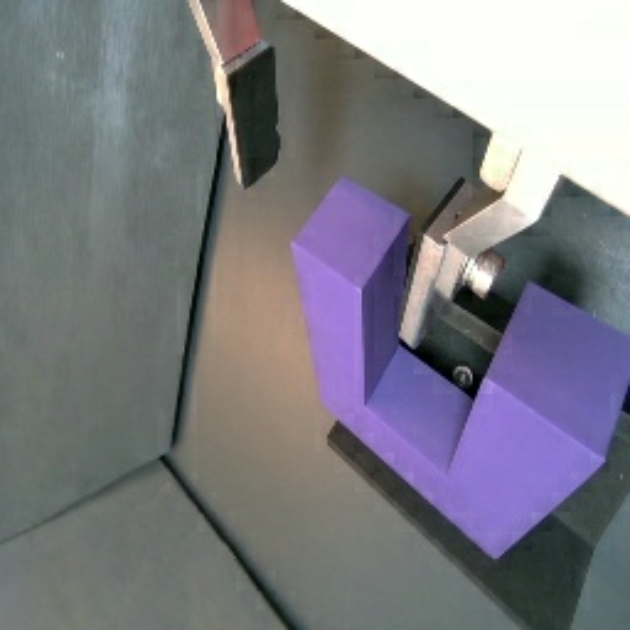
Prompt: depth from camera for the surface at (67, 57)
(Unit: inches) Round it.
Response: 9 inches

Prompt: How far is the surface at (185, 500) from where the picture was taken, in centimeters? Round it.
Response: 34 centimeters

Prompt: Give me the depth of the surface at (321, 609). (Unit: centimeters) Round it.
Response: 27 centimeters

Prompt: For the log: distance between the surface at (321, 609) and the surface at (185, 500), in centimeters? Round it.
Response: 14 centimeters

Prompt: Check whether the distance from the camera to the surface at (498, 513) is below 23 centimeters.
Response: yes

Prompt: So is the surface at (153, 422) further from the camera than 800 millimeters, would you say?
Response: no

